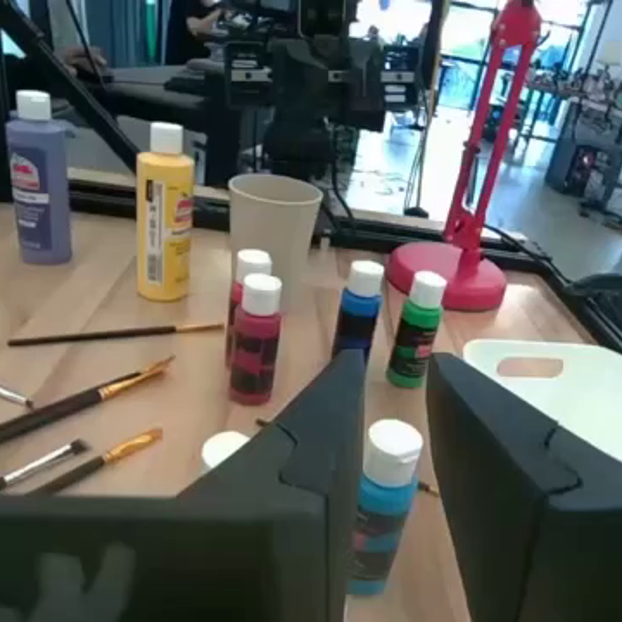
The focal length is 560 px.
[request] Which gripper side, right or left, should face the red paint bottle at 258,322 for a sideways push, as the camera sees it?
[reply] left
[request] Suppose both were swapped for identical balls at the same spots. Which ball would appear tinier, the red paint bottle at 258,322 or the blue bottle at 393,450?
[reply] the red paint bottle
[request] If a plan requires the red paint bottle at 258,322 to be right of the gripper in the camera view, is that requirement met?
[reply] no
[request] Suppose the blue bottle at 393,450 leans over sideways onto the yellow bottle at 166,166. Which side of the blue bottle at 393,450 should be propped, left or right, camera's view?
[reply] left
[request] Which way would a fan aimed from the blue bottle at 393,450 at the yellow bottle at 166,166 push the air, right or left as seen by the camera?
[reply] left
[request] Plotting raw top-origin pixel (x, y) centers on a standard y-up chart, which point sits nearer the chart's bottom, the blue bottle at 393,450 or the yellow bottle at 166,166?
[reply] the yellow bottle
